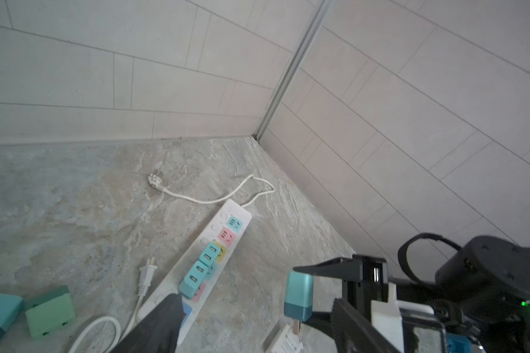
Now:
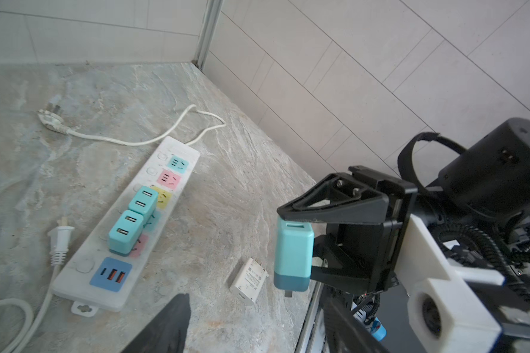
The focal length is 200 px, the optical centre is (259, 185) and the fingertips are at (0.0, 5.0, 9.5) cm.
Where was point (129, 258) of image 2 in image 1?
[190, 301]
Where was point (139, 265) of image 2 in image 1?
[196, 309]
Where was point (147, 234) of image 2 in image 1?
[205, 283]
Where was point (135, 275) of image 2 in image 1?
[192, 318]
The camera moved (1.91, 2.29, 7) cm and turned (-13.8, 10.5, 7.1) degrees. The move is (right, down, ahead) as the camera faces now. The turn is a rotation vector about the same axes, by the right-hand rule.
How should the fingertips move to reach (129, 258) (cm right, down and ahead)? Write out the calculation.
Match in image 1: (190, 301)
Lens distortion: small
Corrected for the turn = (190, 301) rotated by (13.8, -10.5, -7.1) degrees = (168, 259)
Disparity in x = 168 - 129 = 39 px
Pixels from centre = 168 - 259 = -91 px
Depth = (focal length · move right - pixels from centre · move ahead) / disparity = (200 · 1.91 - (-91) · 7) / 39 = (382 - (-637)) / 39 = 1019 / 39 = 26.1 cm
Right of the camera ≈ -16.9 cm
Down from the camera ≈ 8.9 cm
From the fingertips = (right, down, depth) - fingertips = (-16.9, 8.9, 26.1) - (0.0, 5.0, 9.5) = (-16.9, 3.9, 16.6) cm
Between the fingers? no
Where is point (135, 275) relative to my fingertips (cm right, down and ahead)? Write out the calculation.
Match in image 1: (192, 318)
Lens distortion: small, but non-square pixels can throw off triangulation
Depth by eye ≈ 26.3 cm
Right of the camera ≈ -16.3 cm
Down from the camera ≈ 11.1 cm
From the fingertips = (right, down, depth) - fingertips = (-16.3, 11.1, 26.3) - (0.0, 5.0, 9.5) = (-16.3, 6.1, 16.8) cm
Between the fingers? no
